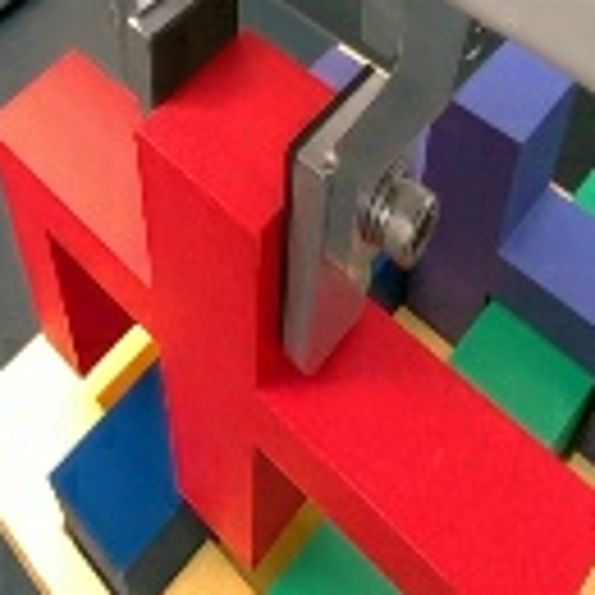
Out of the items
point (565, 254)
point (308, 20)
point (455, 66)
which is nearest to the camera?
point (455, 66)

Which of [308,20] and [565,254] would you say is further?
[308,20]

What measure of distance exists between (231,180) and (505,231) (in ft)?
0.432

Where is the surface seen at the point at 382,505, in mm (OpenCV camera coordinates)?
(16, 29, 135)

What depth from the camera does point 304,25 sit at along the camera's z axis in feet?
1.504

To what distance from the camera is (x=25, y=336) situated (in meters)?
0.341

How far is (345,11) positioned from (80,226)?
32.9 centimetres

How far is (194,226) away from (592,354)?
14.6 centimetres

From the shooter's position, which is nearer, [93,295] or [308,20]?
[93,295]

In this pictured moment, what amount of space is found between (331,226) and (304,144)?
0.036ft

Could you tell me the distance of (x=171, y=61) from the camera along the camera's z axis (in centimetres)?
13.4

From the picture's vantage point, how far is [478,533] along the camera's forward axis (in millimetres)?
133

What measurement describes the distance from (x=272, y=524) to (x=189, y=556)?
47mm

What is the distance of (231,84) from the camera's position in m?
0.140

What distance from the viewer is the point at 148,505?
0.206m

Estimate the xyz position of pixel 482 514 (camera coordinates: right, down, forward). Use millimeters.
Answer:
(34, 30, 135)

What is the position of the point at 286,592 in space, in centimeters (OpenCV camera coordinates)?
(-0.3, 6.2, 19.4)

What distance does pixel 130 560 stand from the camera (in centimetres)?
19.7

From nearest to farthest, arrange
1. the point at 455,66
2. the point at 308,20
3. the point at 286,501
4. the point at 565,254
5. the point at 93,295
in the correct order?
the point at 455,66
the point at 286,501
the point at 93,295
the point at 565,254
the point at 308,20

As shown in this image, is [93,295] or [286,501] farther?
[93,295]

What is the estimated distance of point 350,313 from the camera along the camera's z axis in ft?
0.467

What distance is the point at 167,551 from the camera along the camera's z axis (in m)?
0.211

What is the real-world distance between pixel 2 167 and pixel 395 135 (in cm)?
12.1
